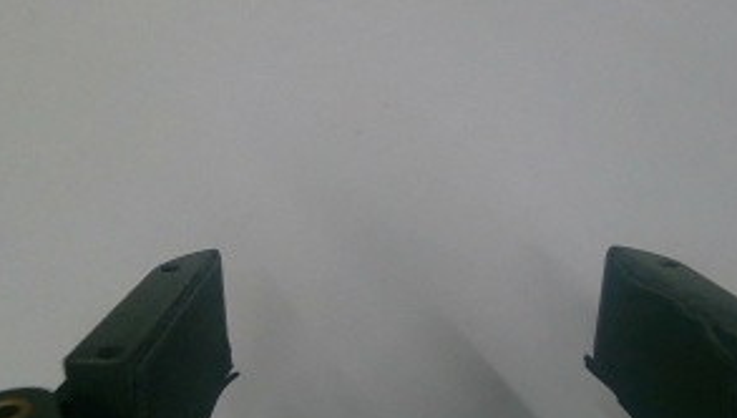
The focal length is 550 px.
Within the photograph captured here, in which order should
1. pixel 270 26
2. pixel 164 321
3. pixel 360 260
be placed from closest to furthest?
pixel 164 321 < pixel 360 260 < pixel 270 26

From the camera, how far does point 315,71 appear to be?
0.569 ft

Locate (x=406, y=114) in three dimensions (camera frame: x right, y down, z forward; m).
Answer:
(0.011, -0.028, 0.166)

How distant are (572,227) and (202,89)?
115 millimetres

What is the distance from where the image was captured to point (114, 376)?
63 mm

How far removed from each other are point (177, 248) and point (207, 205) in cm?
1.4

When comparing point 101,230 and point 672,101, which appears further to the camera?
point 672,101

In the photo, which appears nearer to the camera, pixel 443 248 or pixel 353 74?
pixel 443 248

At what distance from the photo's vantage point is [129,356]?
64 mm

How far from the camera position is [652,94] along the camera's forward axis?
0.174 metres

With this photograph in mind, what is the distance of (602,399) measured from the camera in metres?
0.123

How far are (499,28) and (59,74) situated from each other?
0.464ft

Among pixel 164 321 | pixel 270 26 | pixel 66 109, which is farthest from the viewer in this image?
pixel 270 26

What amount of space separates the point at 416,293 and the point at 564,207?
49 mm

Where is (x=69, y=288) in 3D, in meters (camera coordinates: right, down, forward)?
(-0.074, 0.020, 0.132)

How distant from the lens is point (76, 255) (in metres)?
0.137

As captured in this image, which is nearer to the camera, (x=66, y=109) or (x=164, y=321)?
(x=164, y=321)

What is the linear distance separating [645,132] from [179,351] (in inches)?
5.85

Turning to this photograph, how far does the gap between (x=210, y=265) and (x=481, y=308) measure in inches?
2.80

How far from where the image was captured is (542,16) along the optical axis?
0.191 m

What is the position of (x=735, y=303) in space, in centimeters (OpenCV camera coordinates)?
(5.1, 1.3, 7.5)

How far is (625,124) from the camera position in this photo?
0.167 meters

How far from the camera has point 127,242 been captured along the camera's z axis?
140mm
